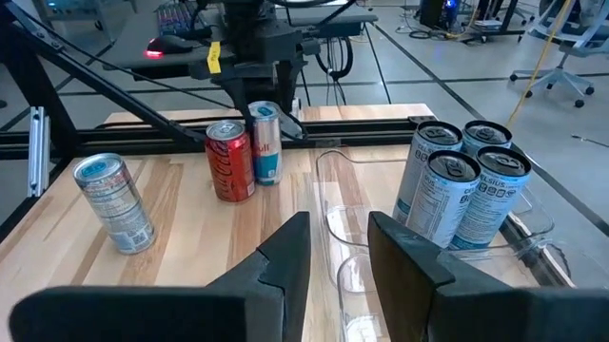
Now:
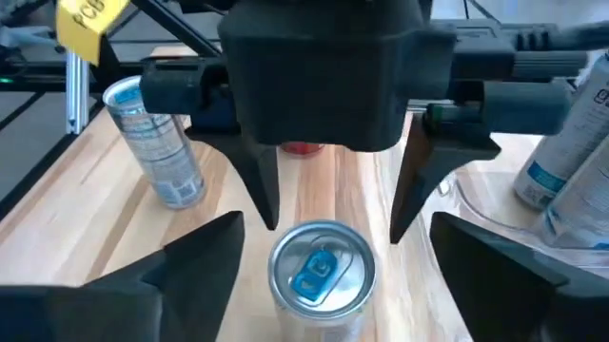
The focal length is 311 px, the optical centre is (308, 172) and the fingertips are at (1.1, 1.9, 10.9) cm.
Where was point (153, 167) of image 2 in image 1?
[111, 222]
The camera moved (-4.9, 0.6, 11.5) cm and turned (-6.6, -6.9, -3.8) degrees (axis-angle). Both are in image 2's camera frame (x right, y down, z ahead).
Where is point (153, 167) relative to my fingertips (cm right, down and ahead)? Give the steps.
Match in image 1: (111, 222)
Lens distortion: small
With the camera's turn undone = (111, 222) rotated by (6.6, 6.9, 3.8) degrees = (160, 173)
Disparity in x = 160 - 153 = 7 px, too small to triangulate
Depth by eye ≈ 29.9 cm
Right of the camera ≈ -15.1 cm
Down from the camera ≈ -0.5 cm
Offset = (right, down, depth) - fingertips = (-15.1, -0.5, 29.9) - (1.1, 1.9, 10.9) = (-16.2, -2.4, 19.0) cm
If I closed now, would that point be between the fingertips? no
